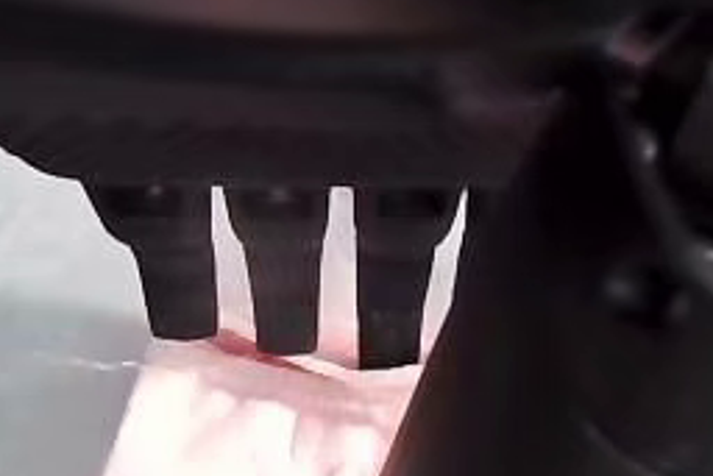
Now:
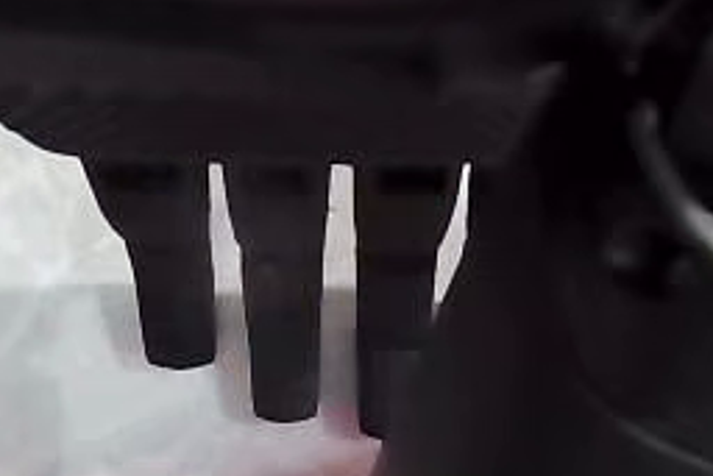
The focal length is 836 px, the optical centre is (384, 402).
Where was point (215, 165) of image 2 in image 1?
on the gripper
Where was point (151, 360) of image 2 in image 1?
moved
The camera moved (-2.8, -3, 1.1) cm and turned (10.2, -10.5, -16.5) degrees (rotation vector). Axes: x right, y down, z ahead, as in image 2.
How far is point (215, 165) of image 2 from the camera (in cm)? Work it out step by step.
Match in image 1: it moves with the camera, so can't triangulate
Depth by eye ≈ 5.5 cm
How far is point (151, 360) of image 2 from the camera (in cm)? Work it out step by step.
Match in image 1: it moved, so can't triangulate
Depth by eye ≈ 5.5 cm
